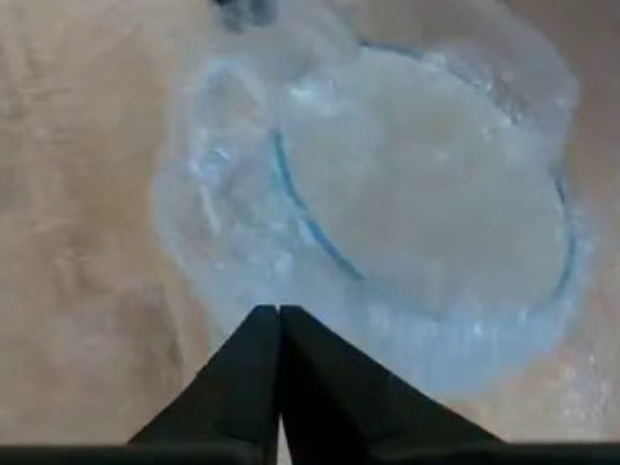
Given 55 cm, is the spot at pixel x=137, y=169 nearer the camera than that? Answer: Yep
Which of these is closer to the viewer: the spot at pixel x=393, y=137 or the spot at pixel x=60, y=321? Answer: spot at pixel x=60, y=321
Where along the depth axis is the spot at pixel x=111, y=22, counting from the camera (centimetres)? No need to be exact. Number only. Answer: 23
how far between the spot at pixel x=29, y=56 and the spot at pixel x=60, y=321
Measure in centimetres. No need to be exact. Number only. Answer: 11
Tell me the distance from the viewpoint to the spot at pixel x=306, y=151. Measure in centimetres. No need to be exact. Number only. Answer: 25
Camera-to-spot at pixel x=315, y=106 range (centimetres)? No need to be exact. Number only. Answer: 25
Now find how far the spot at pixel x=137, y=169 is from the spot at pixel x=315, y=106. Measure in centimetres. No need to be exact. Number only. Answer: 9
